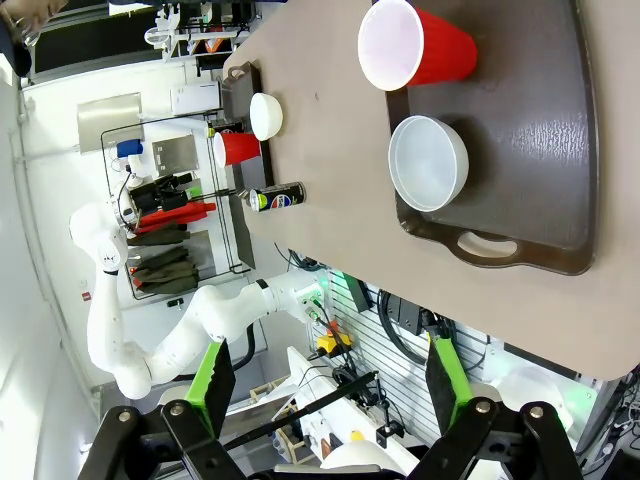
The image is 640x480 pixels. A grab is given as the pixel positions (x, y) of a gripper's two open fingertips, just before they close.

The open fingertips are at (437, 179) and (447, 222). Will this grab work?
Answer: Yes

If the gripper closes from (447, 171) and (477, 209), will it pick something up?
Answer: Yes

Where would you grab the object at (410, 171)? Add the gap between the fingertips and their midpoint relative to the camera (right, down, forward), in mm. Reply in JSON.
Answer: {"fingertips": [[448, 152], [489, 177]], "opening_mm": 63, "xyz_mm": [165, -94, 377]}

